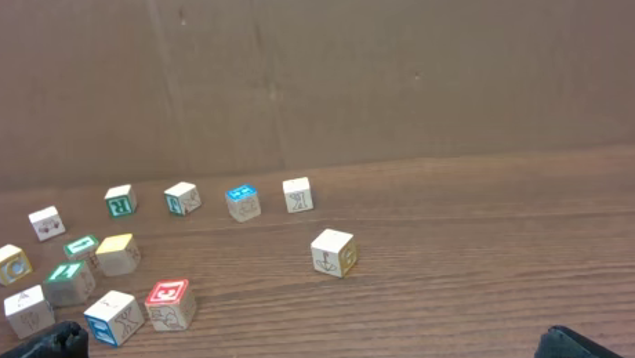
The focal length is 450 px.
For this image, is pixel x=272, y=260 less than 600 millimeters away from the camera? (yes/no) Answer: yes
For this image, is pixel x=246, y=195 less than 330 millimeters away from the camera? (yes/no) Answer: no
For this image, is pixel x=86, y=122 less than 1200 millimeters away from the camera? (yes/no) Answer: yes
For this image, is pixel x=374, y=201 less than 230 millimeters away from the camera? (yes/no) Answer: no
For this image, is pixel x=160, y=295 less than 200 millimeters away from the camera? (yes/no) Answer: no
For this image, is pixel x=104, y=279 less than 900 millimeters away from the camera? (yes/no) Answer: yes
